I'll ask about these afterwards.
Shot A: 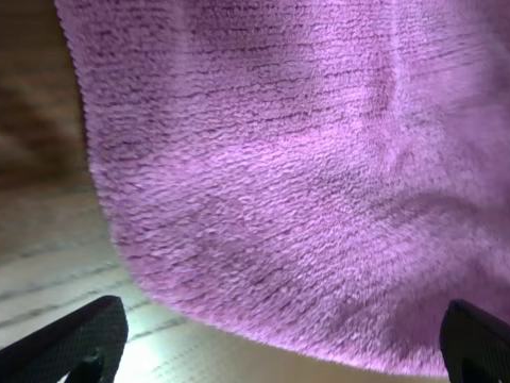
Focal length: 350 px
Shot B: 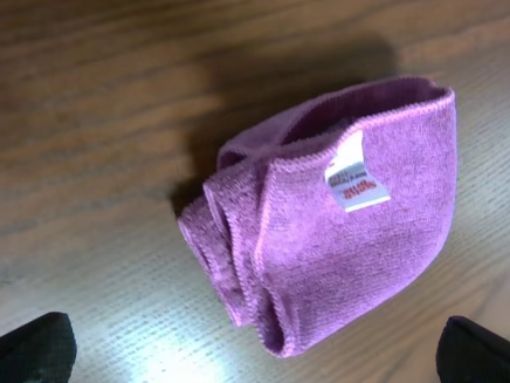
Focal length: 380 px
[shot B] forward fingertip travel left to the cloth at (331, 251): 0.091 meters.
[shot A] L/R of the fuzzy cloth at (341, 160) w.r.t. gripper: Right.
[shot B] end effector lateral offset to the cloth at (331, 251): Right 0.041 meters.
